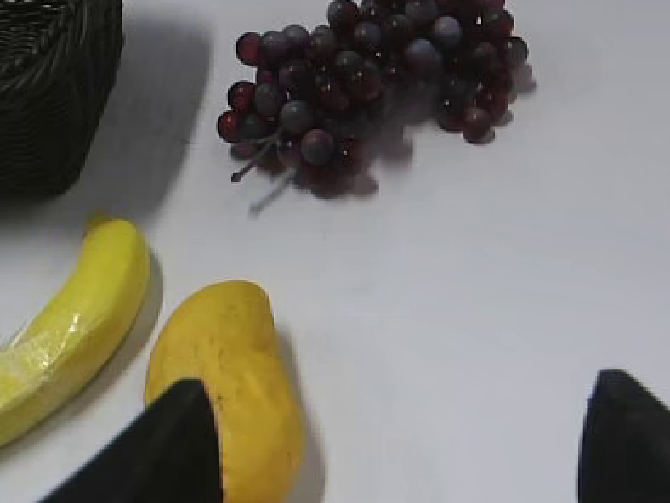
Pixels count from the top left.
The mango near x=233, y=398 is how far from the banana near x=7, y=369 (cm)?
9.9 cm.
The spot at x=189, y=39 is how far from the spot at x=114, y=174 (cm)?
11.2 cm.
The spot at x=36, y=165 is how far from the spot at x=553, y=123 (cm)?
26.4 cm.
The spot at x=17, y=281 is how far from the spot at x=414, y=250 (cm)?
18.7 cm.
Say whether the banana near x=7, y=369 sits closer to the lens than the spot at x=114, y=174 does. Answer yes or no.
Yes.
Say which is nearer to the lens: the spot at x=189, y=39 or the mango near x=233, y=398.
The mango near x=233, y=398.
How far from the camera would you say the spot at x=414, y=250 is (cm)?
40.3 cm.
